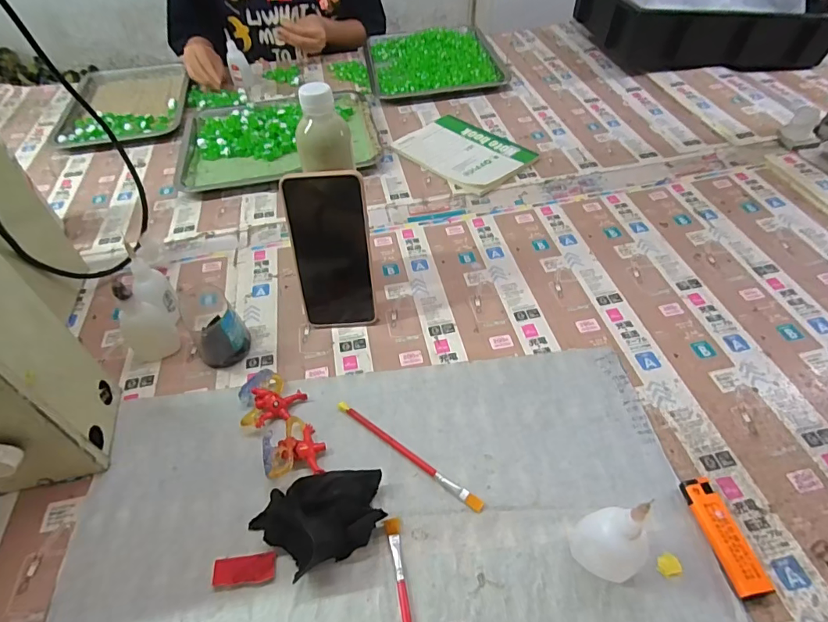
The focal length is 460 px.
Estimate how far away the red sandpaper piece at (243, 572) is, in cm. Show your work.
Edges: (212, 576), (275, 566)
Real span parallel to the image plane ≈ 4.7 cm
Apparent span = √((275 − 212)² + (576 − 566)²) = 64 px
Depth = focal length × real span / apparent span = 460 × 4.7 / 64 = 33.8 cm
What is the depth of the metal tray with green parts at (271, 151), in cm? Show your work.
Edges: (178, 155), (374, 125)
Real span parallel to the image plane ≈ 32.9 cm
Apparent span = √((374 − 178)² + (155 − 125)²) = 198 px
Depth = focal length × real span / apparent span = 460 × 32.9 / 198 = 76.4 cm
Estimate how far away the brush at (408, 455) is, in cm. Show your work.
Edges: (340, 402), (483, 510)
Real span parallel to the image plane ≈ 15.5 cm
Apparent span = √((483 − 340)² + (510 − 402)²) = 179 px
Depth = focal length × real span / apparent span = 460 × 15.5 / 179 = 39.8 cm
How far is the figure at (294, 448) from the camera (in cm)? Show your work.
Edges: (262, 448), (326, 448)
Real span parallel to the image plane ≈ 5.5 cm
Apparent span = 326 − 262 = 64 px
Depth = focal length × real span / apparent span = 460 × 5.5 / 64 = 39.5 cm
